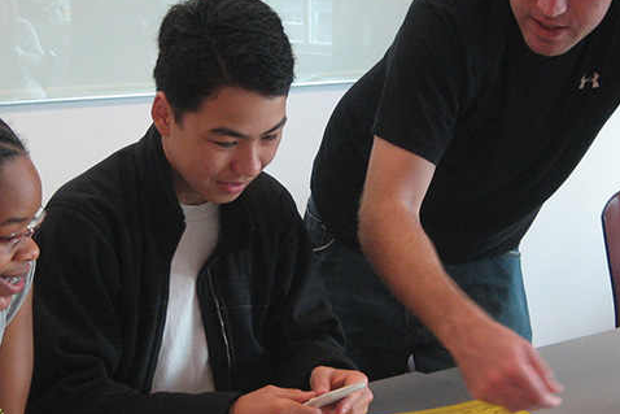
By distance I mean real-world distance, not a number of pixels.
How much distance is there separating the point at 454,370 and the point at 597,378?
227 millimetres

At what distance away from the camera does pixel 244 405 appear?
52.1 inches

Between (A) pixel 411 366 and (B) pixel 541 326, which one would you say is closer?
(A) pixel 411 366

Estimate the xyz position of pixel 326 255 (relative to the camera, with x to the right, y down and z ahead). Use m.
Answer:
(0.03, 0.09, 2.00)

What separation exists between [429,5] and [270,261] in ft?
1.55

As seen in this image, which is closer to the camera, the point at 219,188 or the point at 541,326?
the point at 219,188

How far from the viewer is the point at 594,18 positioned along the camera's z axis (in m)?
1.56

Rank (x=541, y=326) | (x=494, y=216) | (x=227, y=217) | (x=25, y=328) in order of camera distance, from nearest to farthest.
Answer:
(x=25, y=328) < (x=227, y=217) < (x=494, y=216) < (x=541, y=326)

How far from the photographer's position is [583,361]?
5.81 ft

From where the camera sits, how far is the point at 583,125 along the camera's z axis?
1826 millimetres

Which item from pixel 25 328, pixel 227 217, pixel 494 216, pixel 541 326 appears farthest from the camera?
pixel 541 326

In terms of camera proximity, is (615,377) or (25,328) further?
(615,377)

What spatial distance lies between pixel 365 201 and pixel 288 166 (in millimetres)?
1596

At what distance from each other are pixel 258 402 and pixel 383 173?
0.42m

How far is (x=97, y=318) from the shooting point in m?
1.41

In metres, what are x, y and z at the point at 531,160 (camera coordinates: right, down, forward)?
(0.39, -0.08, 1.84)

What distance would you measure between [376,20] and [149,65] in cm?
84

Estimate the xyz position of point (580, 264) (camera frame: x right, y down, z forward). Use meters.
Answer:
(1.05, 0.22, 4.06)

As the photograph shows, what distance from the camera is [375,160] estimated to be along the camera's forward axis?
1.57m

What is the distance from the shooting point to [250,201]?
158 centimetres

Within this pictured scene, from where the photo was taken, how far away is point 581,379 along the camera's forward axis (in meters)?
1.68

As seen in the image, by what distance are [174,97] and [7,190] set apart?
344 millimetres

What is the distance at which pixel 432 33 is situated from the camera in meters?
1.60
